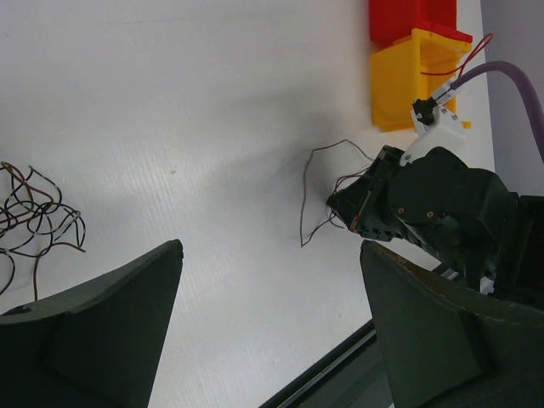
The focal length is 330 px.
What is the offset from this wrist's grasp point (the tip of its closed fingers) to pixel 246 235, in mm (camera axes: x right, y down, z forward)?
(-30, 12, 229)

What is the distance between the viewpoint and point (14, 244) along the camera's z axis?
0.260 m

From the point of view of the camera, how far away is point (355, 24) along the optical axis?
452mm

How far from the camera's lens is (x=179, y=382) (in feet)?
1.135

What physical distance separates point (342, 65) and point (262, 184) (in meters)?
0.203

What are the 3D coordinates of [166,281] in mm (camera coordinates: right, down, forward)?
(-41, 27, 126)

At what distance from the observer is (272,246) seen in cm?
40.1

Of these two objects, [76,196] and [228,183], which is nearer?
[76,196]

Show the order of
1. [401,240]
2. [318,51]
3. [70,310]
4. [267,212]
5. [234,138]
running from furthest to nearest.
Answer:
[401,240]
[318,51]
[267,212]
[234,138]
[70,310]

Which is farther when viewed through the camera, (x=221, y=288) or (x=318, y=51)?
(x=318, y=51)

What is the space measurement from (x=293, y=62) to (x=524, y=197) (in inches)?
10.99

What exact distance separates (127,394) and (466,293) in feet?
0.317

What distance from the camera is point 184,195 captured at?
0.335m

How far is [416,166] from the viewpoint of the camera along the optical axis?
0.248 meters

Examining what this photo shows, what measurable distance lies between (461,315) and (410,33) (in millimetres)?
451

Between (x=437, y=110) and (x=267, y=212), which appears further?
(x=267, y=212)

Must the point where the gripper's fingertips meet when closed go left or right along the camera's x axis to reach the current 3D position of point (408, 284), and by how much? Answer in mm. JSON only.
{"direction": "right", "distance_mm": 40}

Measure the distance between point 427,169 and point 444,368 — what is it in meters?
0.190

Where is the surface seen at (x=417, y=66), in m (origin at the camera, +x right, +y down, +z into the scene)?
(0.179, -0.178, 0.413)

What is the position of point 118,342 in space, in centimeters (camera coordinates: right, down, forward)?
(-4.2, 3.6, 8.9)

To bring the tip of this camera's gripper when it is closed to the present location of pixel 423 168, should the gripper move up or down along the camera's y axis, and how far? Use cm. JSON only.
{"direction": "up", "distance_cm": 4.7}

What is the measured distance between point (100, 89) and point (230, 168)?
14.1 centimetres

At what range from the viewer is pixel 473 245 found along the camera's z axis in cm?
24.9

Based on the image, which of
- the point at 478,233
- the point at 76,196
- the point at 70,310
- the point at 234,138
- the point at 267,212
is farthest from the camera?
the point at 267,212

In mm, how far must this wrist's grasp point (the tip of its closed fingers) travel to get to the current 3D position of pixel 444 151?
167

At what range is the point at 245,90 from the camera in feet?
1.198

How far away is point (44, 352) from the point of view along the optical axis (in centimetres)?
6.0
